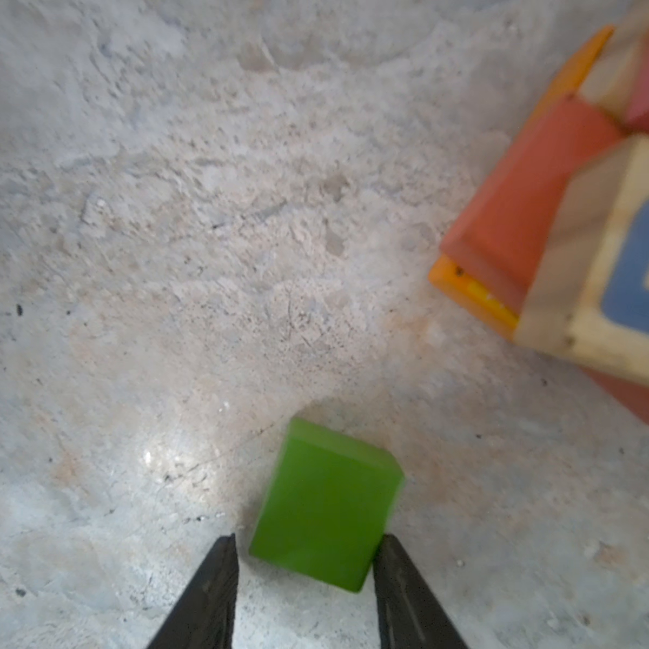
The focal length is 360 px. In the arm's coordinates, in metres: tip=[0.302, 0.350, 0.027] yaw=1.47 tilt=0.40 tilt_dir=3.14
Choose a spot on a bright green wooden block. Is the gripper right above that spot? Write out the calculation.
Bright green wooden block: at (329, 506)
Spot straight below the gripper: (299, 559)
Error right in the picture ≈ 0.007 m
Error up in the picture ≈ 0.016 m
Picture right, in the arm's axes = (cos(yaw), sin(yaw)) = (cos(1.47), sin(1.47)) = (0.101, 0.995)
Picture up, in the arm's axes = (-sin(yaw), cos(yaw)) = (-0.995, 0.101)
Move = error right × picture right + error up × picture up = 0.007 × (0.101, 0.995) + 0.016 × (-0.995, 0.101) = (-0.015, 0.009) m
Target = tip + move = (0.302, 0.350) + (-0.015, 0.009) = (0.287, 0.359) m
Distance to move = √((-0.015)² + 0.009²) = 0.017 m
Lined up (within 0.02 m)? 0.017 < 0.02, so yes
